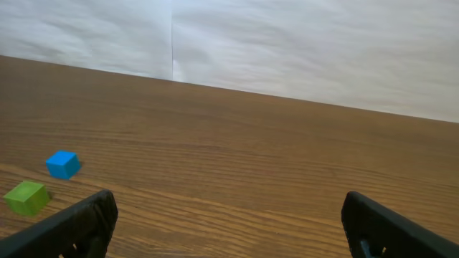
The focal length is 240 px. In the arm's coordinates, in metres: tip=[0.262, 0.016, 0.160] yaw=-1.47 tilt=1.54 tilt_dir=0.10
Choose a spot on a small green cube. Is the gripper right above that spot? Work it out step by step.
Small green cube: pixel (27, 198)
Going straight down, the gripper lands: below the image
Offset right in the image ≈ -0.214 m
Offset up in the image ≈ 0.110 m
Image right, in the arm's axes = (cos(yaw), sin(yaw)) = (cos(-1.47), sin(-1.47)) = (0.101, -0.995)
Image up, in the arm's axes = (-sin(yaw), cos(yaw)) = (0.995, 0.101)
Move = offset right × image right + offset up × image up = -0.214 × (0.101, -0.995) + 0.110 × (0.995, 0.101) = (0.088, 0.224) m
New position = tip + move = (0.262, 0.016) + (0.088, 0.224) = (0.350, 0.240) m
Length of the move = √(0.088² + 0.224²) = 0.241 m
Lined up (within 0.02 m)? 0.241 ≥ 0.02, so no
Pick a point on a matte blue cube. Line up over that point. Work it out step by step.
Matte blue cube: pixel (62, 163)
Going straight down, the gripper lands: below the image
Offset right in the image ≈ -0.213 m
Offset up in the image ≈ 0.171 m
Image right, in the arm's axes = (cos(yaw), sin(yaw)) = (cos(-1.47), sin(-1.47)) = (0.101, -0.995)
Image up, in the arm's axes = (-sin(yaw), cos(yaw)) = (0.995, 0.101)
Move = offset right × image right + offset up × image up = -0.213 × (0.101, -0.995) + 0.171 × (0.995, 0.101) = (0.149, 0.229) m
New position = tip + move = (0.262, 0.016) + (0.149, 0.229) = (0.411, 0.245) m
Length of the move = √(0.149² + 0.229²) = 0.273 m
Lined up to begin with (within 0.02 m)? 0.273 ≥ 0.02, so no
